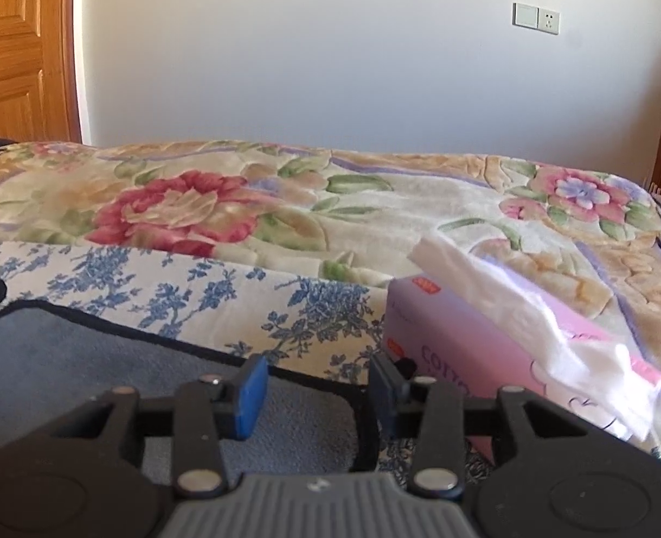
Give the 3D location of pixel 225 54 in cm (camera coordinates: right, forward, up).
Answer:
(-40.0, 135.8, 82.9)

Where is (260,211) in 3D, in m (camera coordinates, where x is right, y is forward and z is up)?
(-0.091, 0.518, 0.075)

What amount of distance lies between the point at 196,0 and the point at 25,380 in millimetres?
1584

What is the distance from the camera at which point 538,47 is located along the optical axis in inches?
43.44

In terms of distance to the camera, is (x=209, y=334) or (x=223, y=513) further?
(x=209, y=334)

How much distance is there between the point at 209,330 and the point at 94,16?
6.182ft

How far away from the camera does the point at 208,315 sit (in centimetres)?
29.1

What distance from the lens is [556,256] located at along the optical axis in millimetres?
426

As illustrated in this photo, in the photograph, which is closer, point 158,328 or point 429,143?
point 158,328

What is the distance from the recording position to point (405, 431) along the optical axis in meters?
0.090

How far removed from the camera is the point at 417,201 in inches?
21.64

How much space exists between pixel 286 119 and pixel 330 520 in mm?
1531

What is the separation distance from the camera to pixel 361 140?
142.6 cm

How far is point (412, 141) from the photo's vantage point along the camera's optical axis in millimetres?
1387

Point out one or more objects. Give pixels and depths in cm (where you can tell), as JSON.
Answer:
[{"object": "pink tissue box", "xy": [507, 356], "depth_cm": 16.7}, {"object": "wooden door", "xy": [8, 20]}]

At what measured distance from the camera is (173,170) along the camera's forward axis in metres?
0.645

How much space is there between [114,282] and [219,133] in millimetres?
1356

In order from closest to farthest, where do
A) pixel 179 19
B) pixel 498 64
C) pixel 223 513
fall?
pixel 223 513
pixel 498 64
pixel 179 19
